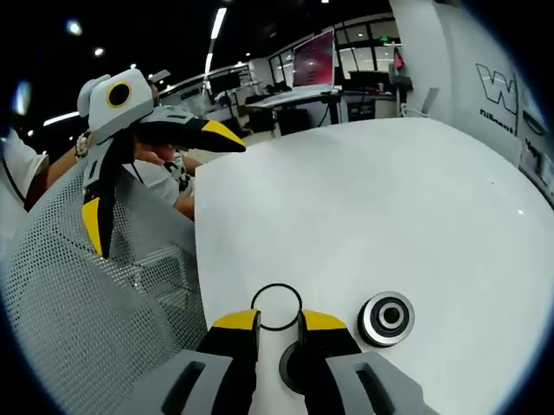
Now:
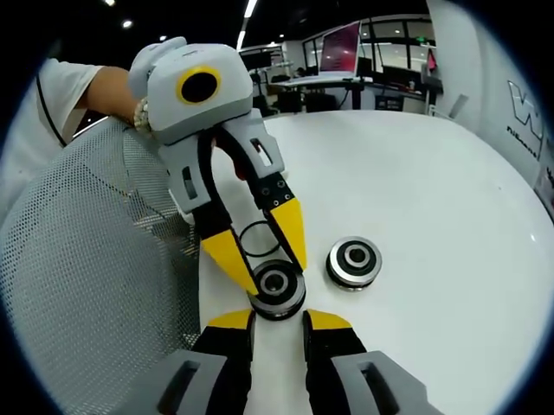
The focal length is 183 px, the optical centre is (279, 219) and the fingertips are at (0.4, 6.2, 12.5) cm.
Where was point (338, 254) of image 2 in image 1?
[371, 317]
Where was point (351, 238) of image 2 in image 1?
[379, 290]
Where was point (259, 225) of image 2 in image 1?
[273, 287]
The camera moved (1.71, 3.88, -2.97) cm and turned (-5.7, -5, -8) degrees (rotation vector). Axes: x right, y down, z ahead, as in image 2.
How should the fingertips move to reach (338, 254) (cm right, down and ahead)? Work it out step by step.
In image 1: (371, 317)
Lens distortion: too large to triangulate
Estimated depth ~ 13.2 cm
Right of the camera ~ 4.5 cm
Down from the camera ~ 2.6 cm
From the fingertips = (right, down, depth) - fingertips = (4.5, 2.6, 13.2) - (0.4, 6.2, 12.5) = (4.1, -3.6, 0.7) cm
Is that point where the fingertips would close? no
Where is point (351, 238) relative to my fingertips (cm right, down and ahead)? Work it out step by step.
In image 1: (379, 290)
Lens distortion: too large to triangulate
Estimated depth ~ 14.0 cm
Right of the camera ~ 5.8 cm
Down from the camera ~ 1.5 cm
From the fingertips = (right, down, depth) - fingertips = (5.8, 1.5, 14.0) - (0.4, 6.2, 12.5) = (5.4, -4.7, 1.5) cm
Is that point where the fingertips would close? no
